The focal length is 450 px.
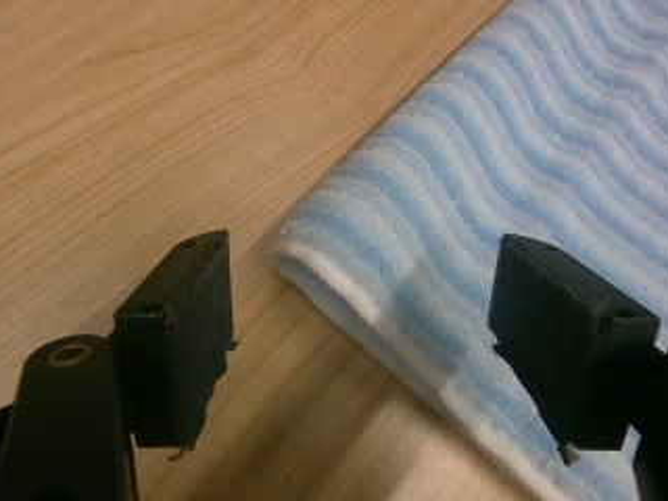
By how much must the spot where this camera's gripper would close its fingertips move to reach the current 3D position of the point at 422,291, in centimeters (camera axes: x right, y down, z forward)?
(1.9, 0.4, 2.0)

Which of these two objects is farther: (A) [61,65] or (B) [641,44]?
(B) [641,44]

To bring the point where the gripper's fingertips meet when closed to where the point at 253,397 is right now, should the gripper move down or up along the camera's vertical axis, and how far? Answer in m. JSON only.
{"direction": "down", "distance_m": 0.032}

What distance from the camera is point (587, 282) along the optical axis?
0.253ft

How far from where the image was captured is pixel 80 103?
0.463ft

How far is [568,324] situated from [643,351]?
0.011m

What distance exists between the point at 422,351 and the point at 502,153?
3.15 inches

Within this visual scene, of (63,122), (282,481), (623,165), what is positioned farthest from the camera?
(623,165)

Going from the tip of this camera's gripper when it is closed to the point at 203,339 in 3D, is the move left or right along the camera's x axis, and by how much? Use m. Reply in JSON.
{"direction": "left", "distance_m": 0.029}

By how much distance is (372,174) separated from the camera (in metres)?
0.140

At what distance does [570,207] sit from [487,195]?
0.033m

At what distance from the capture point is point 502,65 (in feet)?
0.586

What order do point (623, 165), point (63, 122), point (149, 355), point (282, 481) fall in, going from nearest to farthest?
point (149, 355)
point (282, 481)
point (63, 122)
point (623, 165)

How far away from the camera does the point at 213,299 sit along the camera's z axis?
0.280 ft

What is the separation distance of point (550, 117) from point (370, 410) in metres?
0.131

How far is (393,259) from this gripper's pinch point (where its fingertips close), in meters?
0.022

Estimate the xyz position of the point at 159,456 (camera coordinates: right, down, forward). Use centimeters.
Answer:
(-4.3, 5.1, 11.1)

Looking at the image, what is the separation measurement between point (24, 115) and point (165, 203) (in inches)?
2.07

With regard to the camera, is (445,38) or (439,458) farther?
(445,38)

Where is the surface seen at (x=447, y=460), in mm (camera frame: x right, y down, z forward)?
(31, 57, 123)

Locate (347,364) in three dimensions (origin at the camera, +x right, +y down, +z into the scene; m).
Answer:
(0.004, 0.032, 0.128)

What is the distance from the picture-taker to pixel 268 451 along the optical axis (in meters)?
0.116

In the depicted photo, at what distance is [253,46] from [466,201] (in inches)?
3.68

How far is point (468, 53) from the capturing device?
17.7 cm

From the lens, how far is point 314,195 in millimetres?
140

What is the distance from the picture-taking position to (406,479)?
119 millimetres

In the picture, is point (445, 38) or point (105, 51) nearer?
point (105, 51)
